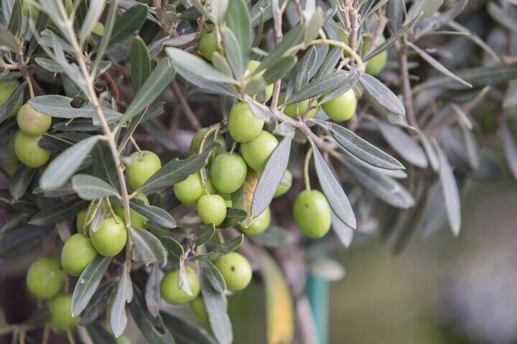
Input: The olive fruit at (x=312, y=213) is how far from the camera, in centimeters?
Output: 39.5 centimeters
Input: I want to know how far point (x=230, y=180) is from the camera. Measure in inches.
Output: 14.0 inches
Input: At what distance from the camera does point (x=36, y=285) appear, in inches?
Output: 15.7 inches
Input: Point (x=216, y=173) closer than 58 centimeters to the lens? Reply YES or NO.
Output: YES
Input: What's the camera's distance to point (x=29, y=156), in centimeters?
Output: 37.3 centimeters
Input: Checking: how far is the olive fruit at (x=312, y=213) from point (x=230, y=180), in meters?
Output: 0.056 meters
